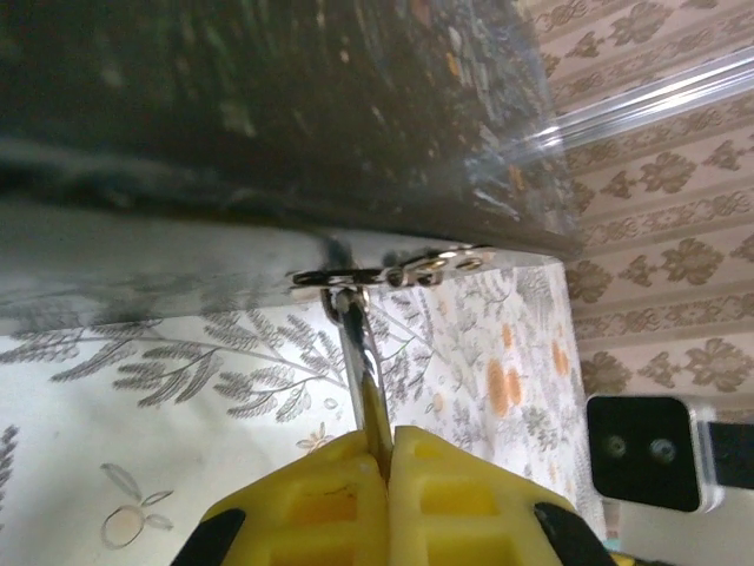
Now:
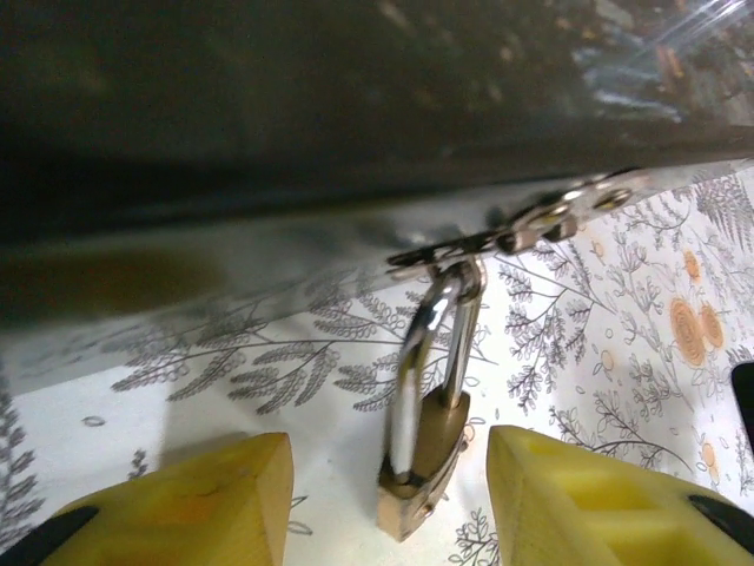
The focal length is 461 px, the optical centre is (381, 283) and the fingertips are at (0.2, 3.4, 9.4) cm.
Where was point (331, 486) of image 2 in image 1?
[198, 484]
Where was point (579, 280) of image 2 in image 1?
[425, 330]
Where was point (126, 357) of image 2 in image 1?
[17, 328]
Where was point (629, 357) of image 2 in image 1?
[454, 402]
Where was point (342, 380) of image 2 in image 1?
[221, 385]
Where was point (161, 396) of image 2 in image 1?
[45, 375]
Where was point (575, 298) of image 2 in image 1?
[420, 345]
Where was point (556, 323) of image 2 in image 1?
[403, 364]
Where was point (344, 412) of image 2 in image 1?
[218, 415]
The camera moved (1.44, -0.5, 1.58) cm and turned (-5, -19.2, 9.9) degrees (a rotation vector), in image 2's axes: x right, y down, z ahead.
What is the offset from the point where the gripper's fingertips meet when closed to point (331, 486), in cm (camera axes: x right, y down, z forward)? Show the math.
Match in image 1: (198, 484)
Lens distortion: small
Without the rotation = (198, 484) rotated by (5, 19.2, -9.9) degrees = (394, 441)
Shift in x = 394 − 331 = 63 px
Pixels from centre = 394 − 381 = 13 px
Depth = (focal length × move right − pixels from centre × move ahead) / shift = (461 × 1.44 − 13 × 1.58) / 63 = (663.84 − 20.54) / 63 = 643.3 / 63 = 10.2 cm
Right of the camera = (x − centre x) × depth / focal length = (331 − 381) × 10.2 / 461 = -1.1 cm
Down from the camera = (y − centre y) × depth / focal length = (486 − 283) × 10.2 / 461 = 4.5 cm
From the fingertips = (right, down, depth) − fingertips = (-1.1, 4.5, 10.2) − (0.2, 3.4, 9.4) = (-1.3, 1.1, 0.8) cm
Between the fingers? maybe
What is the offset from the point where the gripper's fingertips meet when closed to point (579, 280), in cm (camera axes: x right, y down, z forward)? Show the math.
Match in image 1: (425, 330)
Lens distortion: small
Without the rotation = (425, 330) rotated by (5, 19.2, -9.9) degrees = (596, 269)
Shift in x = 596 − 579 = 17 px
Pixels from centre = 596 − 381 = 215 px
Depth = (focal length × move right − pixels from centre × move ahead) / shift = (461 × 1.44 − 215 × 1.58) / 17 = (663.84 − 339.7) / 17 = 324.14 / 17 = 19.1 cm
Right of the camera = (x − centre x) × depth / focal length = (579 − 381) × 19.1 / 461 = 8.2 cm
Down from the camera = (y − centre y) × depth / focal length = (280 − 283) × 19.1 / 461 = -0.1 cm
From the fingertips = (right, down, depth) − fingertips = (8.2, -0.1, 19.1) − (0.2, 3.4, 9.4) = (8.0, -3.5, 9.7) cm
Between the fingers? no
